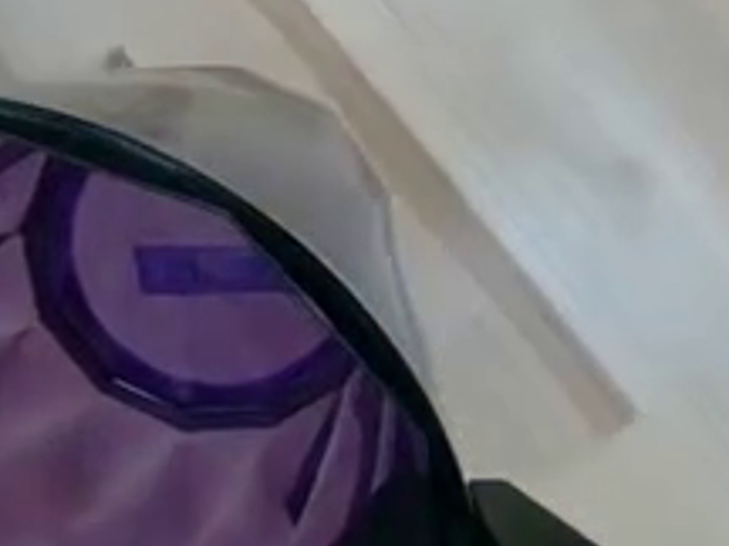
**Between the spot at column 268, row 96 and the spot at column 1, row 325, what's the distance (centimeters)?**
14 centimeters

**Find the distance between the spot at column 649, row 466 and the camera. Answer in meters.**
0.26 meters

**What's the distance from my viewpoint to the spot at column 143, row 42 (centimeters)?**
29 centimeters

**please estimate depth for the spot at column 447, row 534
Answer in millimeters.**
93 millimeters

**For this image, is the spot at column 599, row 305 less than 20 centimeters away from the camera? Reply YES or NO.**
NO

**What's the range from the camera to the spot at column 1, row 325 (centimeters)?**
15 centimeters

